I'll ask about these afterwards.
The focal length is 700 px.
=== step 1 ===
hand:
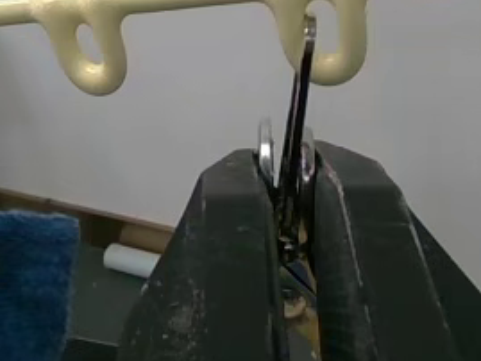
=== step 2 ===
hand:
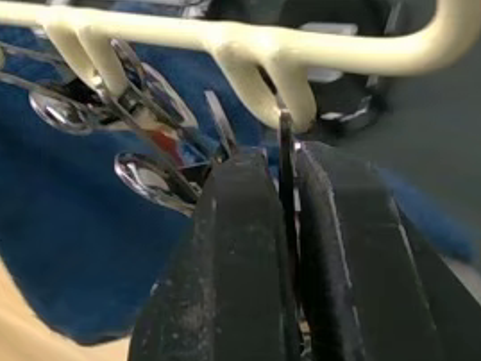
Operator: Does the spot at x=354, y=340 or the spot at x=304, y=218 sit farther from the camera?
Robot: Probably the spot at x=304, y=218.
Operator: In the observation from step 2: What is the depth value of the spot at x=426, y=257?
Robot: 7.5 cm or so.
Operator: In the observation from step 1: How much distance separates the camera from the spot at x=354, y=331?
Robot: The spot at x=354, y=331 sits about 6.9 cm away.
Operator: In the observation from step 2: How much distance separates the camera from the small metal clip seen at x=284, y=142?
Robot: Approximately 9.5 cm.
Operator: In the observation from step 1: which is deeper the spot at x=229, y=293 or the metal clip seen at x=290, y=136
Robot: The metal clip seen at x=290, y=136.
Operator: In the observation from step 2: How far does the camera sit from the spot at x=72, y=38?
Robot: 10.4 cm or so.
